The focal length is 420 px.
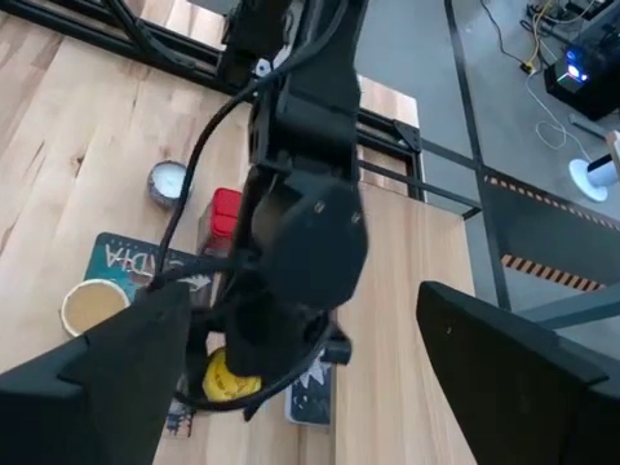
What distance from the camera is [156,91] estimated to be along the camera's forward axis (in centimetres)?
62.6

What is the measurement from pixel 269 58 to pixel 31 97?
33.3 cm

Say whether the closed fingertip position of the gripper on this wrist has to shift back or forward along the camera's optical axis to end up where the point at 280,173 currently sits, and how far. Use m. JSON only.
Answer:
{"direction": "forward", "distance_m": 0.168}

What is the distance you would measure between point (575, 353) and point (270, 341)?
222 mm

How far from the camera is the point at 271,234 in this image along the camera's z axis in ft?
0.791

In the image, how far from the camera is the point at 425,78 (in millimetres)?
2344

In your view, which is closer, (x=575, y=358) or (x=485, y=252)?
(x=575, y=358)

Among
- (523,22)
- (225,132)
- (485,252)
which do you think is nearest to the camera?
(225,132)

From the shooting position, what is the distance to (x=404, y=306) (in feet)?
1.602

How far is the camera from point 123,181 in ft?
1.772

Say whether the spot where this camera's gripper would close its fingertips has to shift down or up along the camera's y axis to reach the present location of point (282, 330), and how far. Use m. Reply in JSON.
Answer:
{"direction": "down", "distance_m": 0.045}

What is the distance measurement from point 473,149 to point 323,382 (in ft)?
6.516

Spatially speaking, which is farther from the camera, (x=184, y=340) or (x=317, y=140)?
(x=317, y=140)

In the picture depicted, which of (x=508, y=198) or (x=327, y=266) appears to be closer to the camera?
(x=327, y=266)

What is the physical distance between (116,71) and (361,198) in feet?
1.720

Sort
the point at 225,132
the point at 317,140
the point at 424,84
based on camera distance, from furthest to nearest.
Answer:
1. the point at 424,84
2. the point at 225,132
3. the point at 317,140

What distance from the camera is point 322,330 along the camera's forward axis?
11.33 inches

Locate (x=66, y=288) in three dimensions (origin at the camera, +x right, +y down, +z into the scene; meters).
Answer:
(-0.277, 0.064, 0.455)

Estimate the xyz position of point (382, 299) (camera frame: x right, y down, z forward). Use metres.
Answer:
(0.079, 0.073, 0.478)

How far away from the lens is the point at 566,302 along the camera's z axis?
1.508m

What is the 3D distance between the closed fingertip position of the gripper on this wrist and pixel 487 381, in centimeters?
4.4

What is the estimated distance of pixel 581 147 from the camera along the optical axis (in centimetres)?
279.1

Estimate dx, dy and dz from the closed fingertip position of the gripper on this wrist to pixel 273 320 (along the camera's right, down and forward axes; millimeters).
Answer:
(-24, 39, 165)

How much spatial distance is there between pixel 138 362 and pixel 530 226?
2.320 meters

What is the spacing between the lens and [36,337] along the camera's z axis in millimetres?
422

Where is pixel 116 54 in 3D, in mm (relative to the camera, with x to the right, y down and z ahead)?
(-295, -272, 617)

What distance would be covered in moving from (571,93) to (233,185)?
3.066 meters
